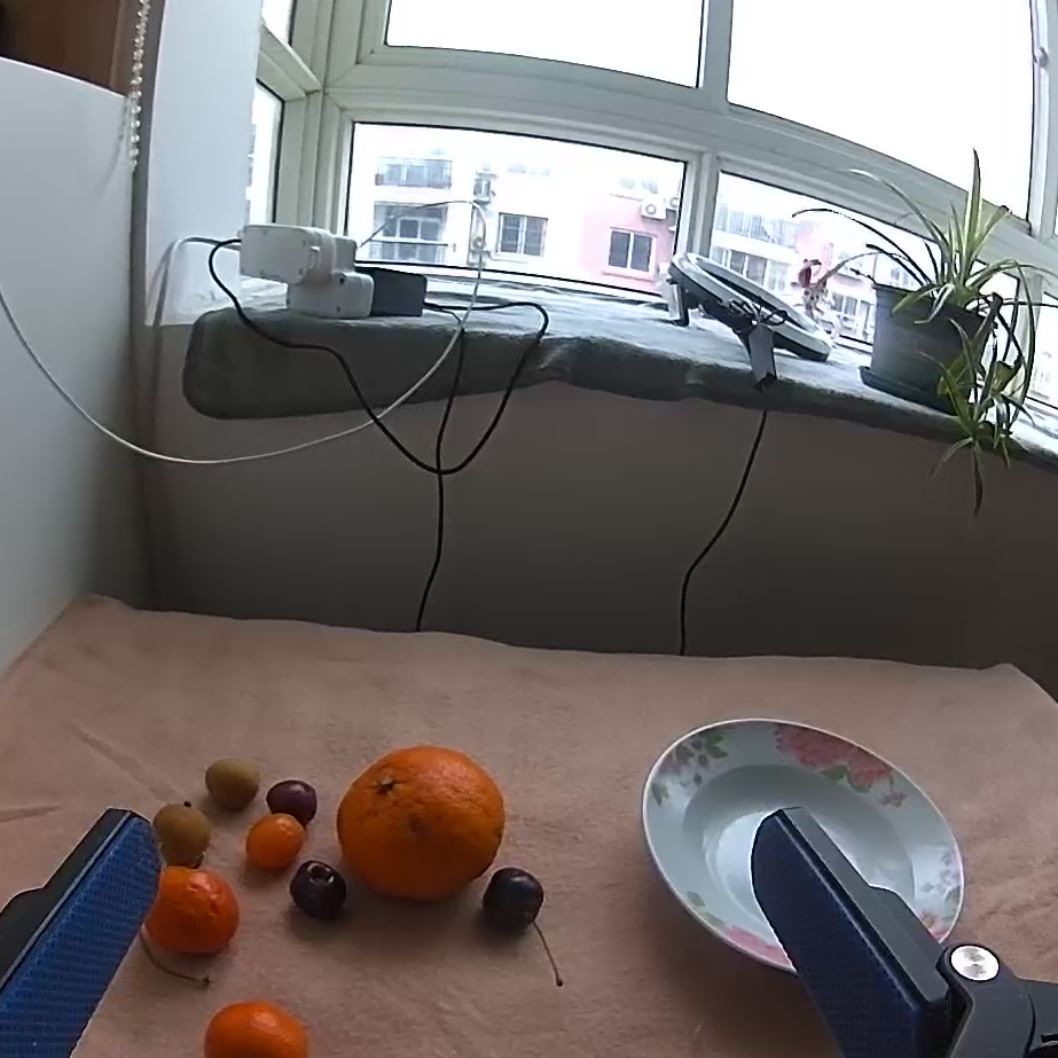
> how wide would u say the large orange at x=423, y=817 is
7.1 cm.
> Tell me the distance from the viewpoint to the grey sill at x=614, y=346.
53.1 cm.
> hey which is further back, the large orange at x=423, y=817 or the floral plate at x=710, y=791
The floral plate.
